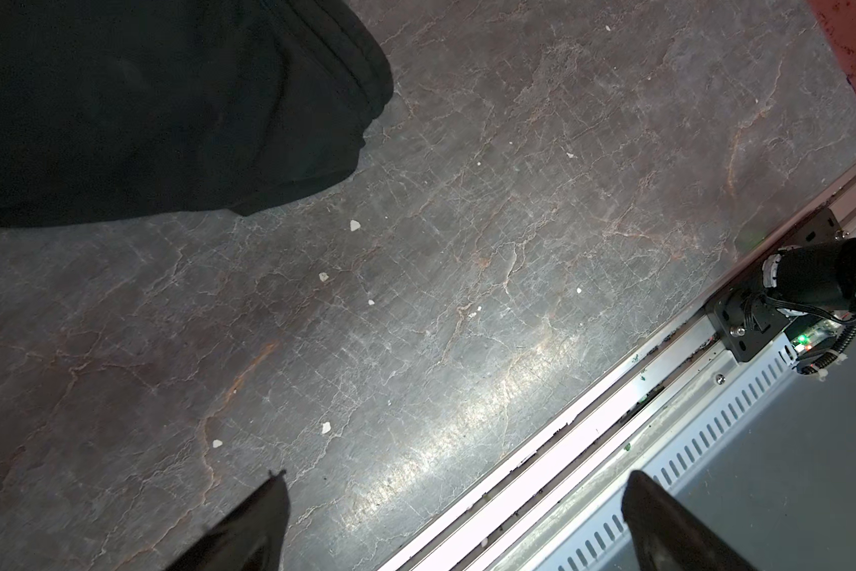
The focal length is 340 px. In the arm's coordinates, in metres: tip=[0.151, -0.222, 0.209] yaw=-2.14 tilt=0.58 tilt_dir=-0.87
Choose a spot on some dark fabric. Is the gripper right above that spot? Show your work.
Dark fabric: pixel (150, 107)
Spot straight below the gripper: (408, 384)
Offset right in the picture ≈ -0.187 m
Offset up in the picture ≈ 0.195 m
Picture right, in the arm's axes = (cos(yaw), sin(yaw)) = (cos(-2.14), sin(-2.14)) = (-0.539, -0.842)
Picture up, in the arm's axes = (-sin(yaw), cos(yaw)) = (0.842, -0.539)
Move = offset right * picture right + offset up * picture up = -0.187 * (-0.539, -0.842) + 0.195 * (0.842, -0.539) = (0.265, 0.052) m
Goal = tip + move = (0.151, -0.222) + (0.265, 0.052) = (0.416, -0.170) m
Distance to move = sqrt(0.265^2 + 0.052^2) = 0.270 m
Lined up (within 0.02 m)? 0.270 >= 0.02, so no
